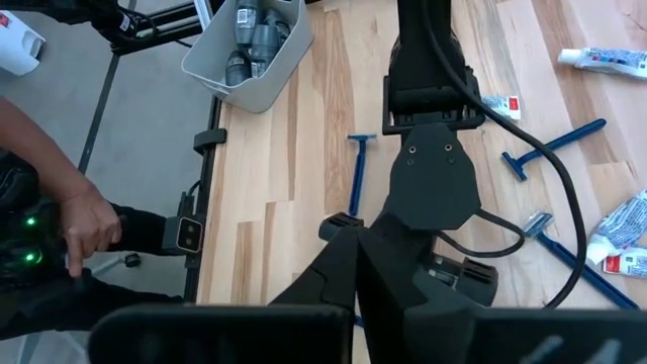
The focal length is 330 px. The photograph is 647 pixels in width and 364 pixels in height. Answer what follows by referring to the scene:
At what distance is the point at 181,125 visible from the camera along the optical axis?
6.004 feet

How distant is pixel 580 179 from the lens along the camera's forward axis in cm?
36.5

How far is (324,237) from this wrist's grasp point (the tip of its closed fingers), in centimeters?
26.2

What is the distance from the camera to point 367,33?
0.535m

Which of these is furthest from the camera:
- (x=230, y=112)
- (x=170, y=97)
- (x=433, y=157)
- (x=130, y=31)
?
(x=170, y=97)

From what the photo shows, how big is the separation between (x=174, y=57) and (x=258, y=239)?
6.743ft

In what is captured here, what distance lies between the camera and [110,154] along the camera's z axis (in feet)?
6.349

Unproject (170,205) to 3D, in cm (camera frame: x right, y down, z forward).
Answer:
(-77.8, 11.1, 165.0)

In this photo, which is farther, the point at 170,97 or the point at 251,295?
the point at 170,97

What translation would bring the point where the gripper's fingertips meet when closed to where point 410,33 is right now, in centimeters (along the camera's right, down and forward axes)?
(5.9, -13.8, 15.2)

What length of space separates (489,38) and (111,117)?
7.414 feet

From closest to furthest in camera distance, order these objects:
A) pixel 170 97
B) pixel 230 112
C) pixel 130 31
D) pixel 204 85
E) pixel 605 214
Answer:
pixel 605 214 → pixel 204 85 → pixel 230 112 → pixel 130 31 → pixel 170 97

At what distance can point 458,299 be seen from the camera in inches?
2.42

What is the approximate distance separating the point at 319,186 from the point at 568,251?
0.969 ft

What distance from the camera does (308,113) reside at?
0.512 meters

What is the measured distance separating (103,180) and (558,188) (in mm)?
2147

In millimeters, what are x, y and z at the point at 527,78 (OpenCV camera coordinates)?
(267, -139, 427)

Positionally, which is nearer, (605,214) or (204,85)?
(605,214)

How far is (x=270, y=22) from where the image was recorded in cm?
53.2

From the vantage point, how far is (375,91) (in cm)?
49.1

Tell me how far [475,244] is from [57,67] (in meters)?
3.214

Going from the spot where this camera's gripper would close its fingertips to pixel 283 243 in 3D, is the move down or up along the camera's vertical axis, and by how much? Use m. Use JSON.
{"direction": "down", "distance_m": 0.062}

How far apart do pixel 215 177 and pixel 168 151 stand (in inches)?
57.31

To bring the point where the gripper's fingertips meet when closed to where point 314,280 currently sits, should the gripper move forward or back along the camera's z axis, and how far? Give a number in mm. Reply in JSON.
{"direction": "back", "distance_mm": 41}

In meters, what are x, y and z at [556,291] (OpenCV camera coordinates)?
(0.240, 0.111, 0.335)

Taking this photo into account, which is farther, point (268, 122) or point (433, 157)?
point (268, 122)

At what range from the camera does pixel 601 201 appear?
0.352 metres
